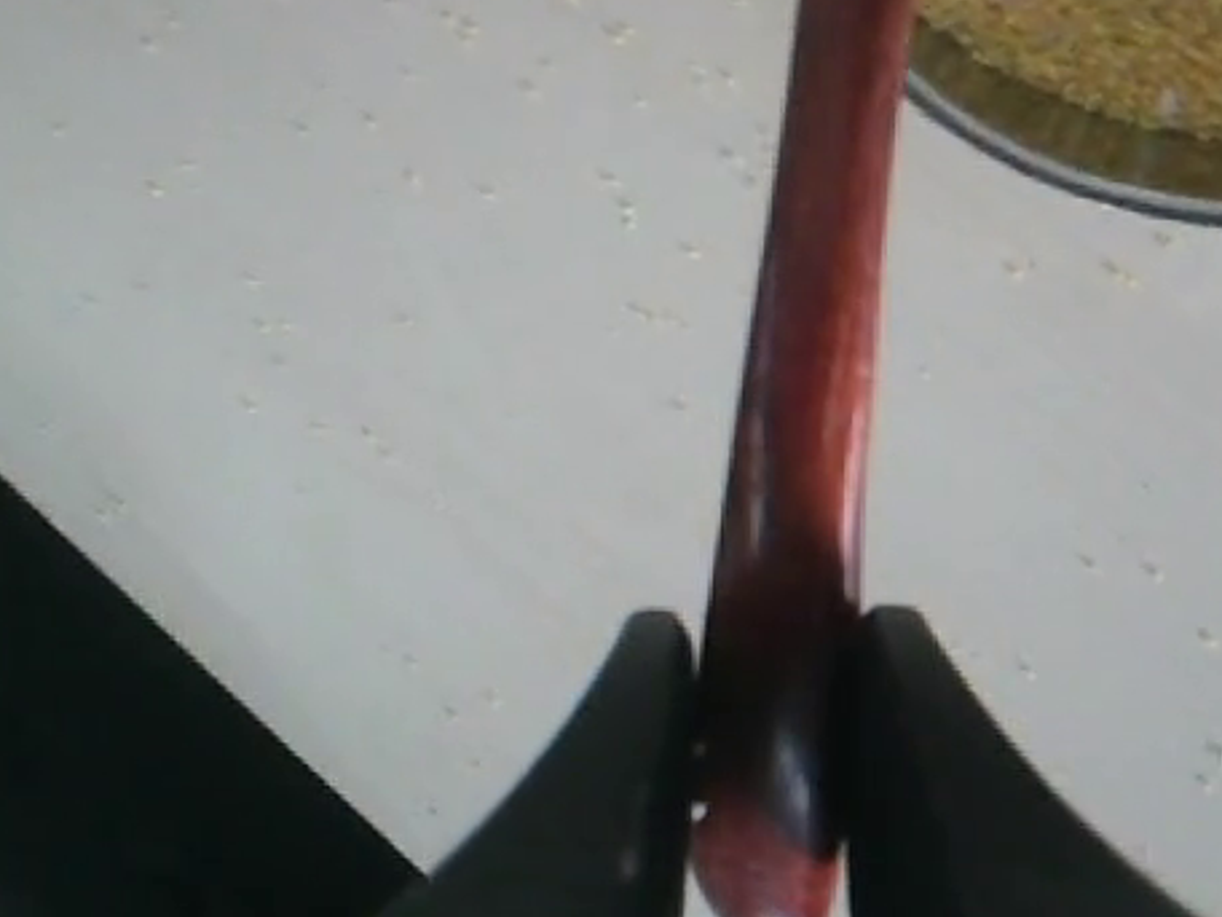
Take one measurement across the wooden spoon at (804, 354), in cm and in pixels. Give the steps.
Physical span: about 1.0 cm
Endpoints: (748, 348), (874, 363)
Apparent span = sqrt((874 - 748)^2 + (363 - 348)^2) = 127 px
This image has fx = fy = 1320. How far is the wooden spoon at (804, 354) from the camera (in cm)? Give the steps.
Distance from the camera = focal length * physical span / apparent span = 1320 * 1.0 / 127 = 10.4 cm
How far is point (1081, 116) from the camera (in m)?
0.172
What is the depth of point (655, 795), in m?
0.085
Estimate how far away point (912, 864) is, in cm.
8.1
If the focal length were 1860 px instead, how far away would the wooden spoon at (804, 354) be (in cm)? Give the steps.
Distance from the camera = focal length * physical span / apparent span = 1860 * 1.0 / 127 = 14.6 cm
